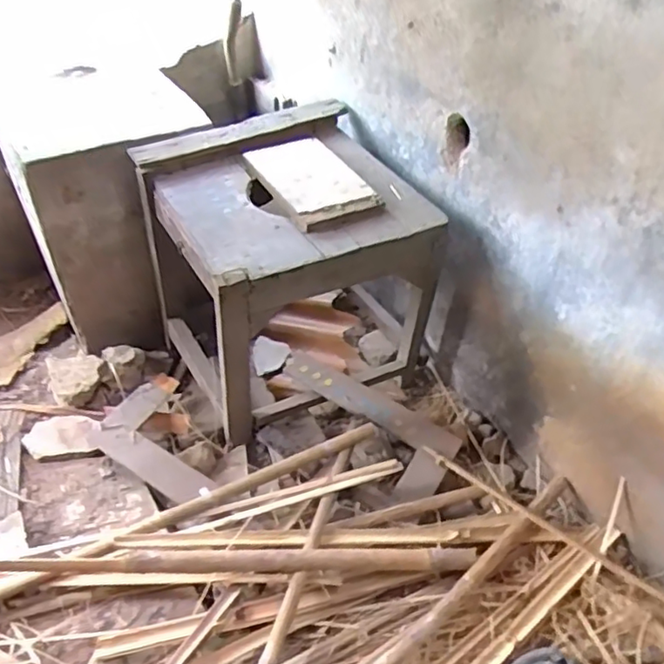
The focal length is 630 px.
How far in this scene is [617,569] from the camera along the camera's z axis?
40.20 inches

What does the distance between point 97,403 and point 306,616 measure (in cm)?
63.2

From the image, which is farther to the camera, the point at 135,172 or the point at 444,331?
the point at 444,331

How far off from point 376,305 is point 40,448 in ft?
2.446

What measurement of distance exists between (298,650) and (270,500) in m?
0.235

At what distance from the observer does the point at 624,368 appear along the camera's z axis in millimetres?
938

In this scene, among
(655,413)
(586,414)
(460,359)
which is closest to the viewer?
(655,413)

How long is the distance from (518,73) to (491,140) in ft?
0.407

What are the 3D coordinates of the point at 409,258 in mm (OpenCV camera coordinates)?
(130, -125, 1063)

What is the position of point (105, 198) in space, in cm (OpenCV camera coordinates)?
(-40.1, -23.7, 111.1)

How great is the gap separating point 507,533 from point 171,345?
0.785 metres

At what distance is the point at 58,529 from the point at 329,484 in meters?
0.469

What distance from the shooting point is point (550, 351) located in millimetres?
1060

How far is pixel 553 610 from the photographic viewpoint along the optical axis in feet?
3.212

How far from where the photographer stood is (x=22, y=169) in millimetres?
1078

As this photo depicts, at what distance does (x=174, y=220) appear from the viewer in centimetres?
105.5

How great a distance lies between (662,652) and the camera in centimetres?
93.3

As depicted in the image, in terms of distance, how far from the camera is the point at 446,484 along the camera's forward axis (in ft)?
3.766

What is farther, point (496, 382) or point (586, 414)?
point (496, 382)

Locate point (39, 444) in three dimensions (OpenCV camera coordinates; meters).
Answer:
(-0.556, 0.215, 1.195)

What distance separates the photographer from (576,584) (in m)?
1.002

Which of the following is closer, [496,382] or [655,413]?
[655,413]

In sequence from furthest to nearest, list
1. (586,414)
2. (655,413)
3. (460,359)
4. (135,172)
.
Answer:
(460,359) > (135,172) > (586,414) > (655,413)
